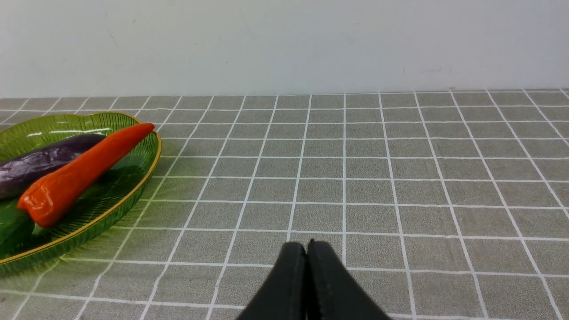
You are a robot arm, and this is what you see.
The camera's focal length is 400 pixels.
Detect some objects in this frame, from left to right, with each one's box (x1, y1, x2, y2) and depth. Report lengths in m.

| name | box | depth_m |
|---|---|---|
| purple eggplant | [0, 134, 106, 200] | 0.393 |
| green vegetable | [0, 200, 35, 259] | 0.355 |
| green basket | [0, 112, 162, 276] | 0.407 |
| orange carrot | [17, 123, 154, 228] | 0.363 |

